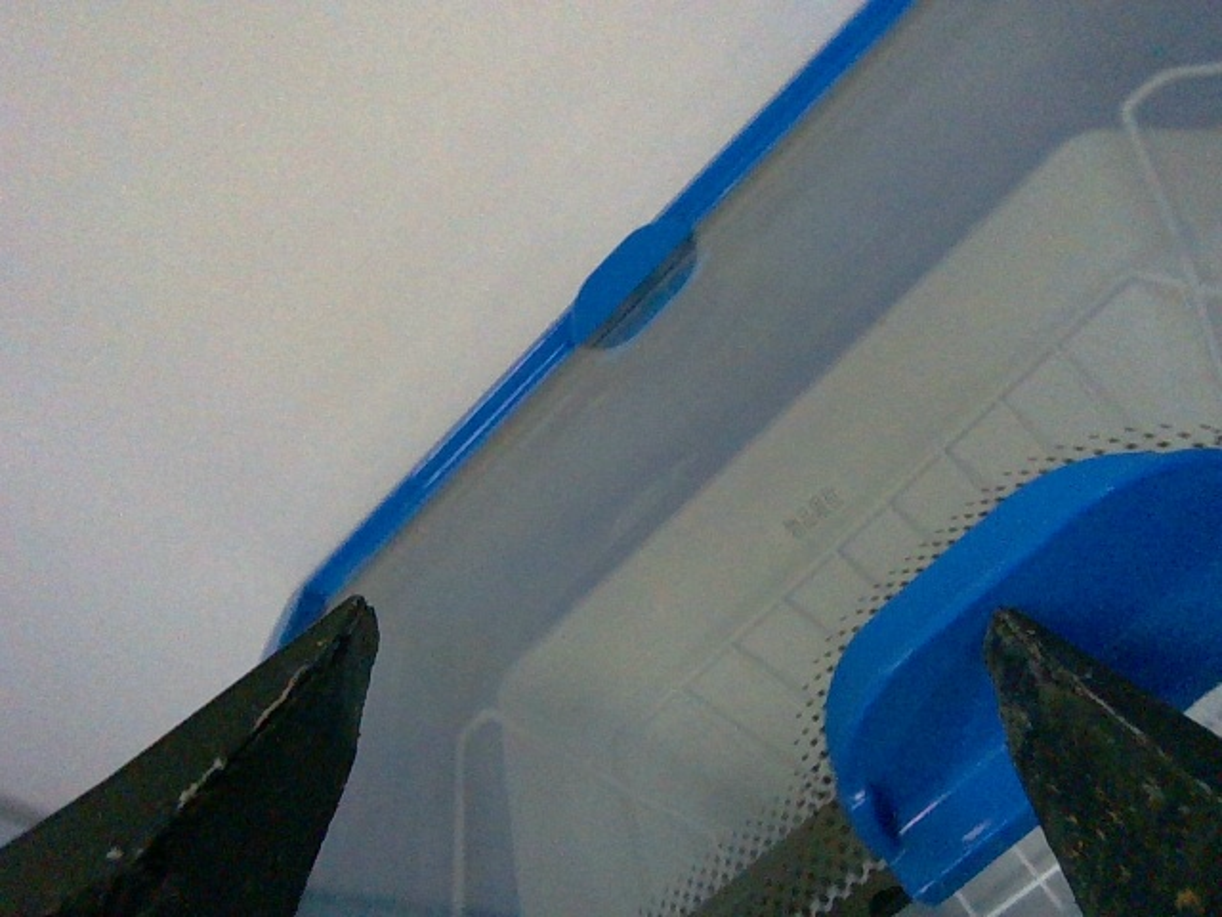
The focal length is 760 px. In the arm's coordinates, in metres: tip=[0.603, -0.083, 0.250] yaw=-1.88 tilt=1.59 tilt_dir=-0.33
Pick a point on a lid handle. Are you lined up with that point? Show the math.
Lid handle: at (936, 646)
Where the gripper would land, going straight down: (804, 734)
Error right in the picture ≈ 0.023 m
Error up in the picture ≈ -0.004 m
Picture right, in the arm's axes = (cos(yaw), sin(yaw)) = (cos(-1.88), sin(-1.88)) = (-0.304, -0.953)
Picture up, in the arm's axes = (-sin(yaw), cos(yaw)) = (0.953, -0.304)
Move = error right × picture right + error up × picture up = 0.023 × (-0.304, -0.953) + (-0.004) × (0.953, -0.304) = (-0.011, -0.021) m
Target = tip + move = (0.603, -0.083) + (-0.011, -0.021) = (0.592, -0.104) m
Length of the move = √((-0.011)² + (-0.021)²) = 0.024 m
Lined up (within 0.02 m)? 0.024 ≥ 0.02, so no
